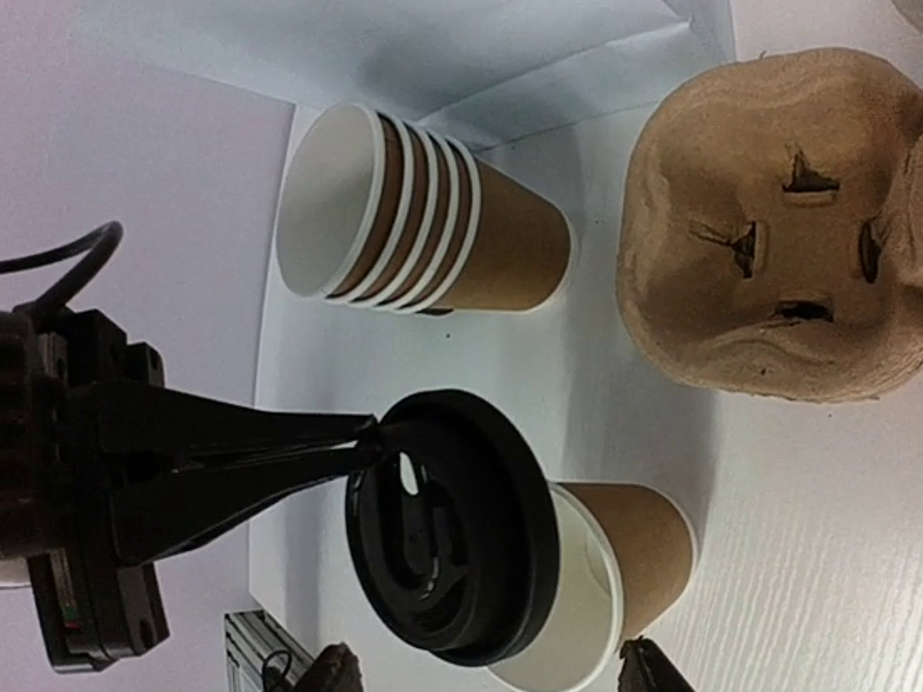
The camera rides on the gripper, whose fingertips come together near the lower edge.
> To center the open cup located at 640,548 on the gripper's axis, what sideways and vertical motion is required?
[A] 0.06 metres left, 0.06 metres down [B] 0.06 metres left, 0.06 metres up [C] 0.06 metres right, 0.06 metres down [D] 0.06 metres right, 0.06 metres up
C
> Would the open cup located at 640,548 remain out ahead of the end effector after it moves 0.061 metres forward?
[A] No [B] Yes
B
